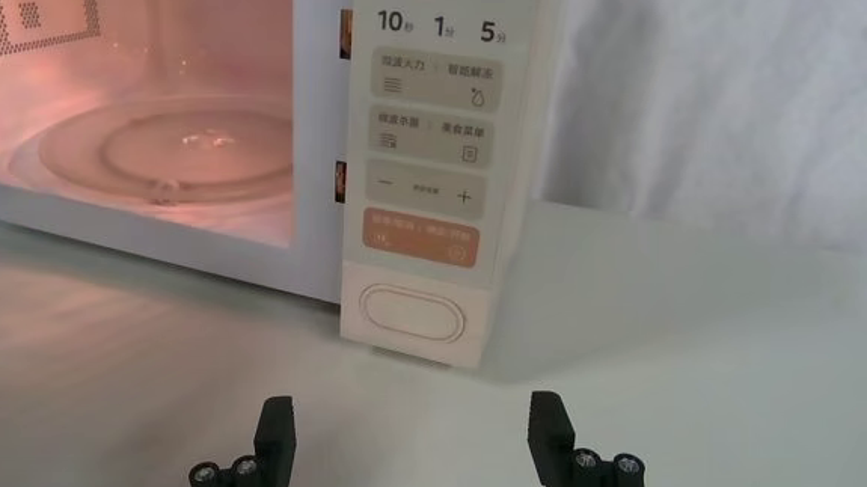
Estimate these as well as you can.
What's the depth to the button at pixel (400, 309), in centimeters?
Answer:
31.6 cm.
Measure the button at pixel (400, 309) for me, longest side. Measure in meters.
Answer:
0.056 m.
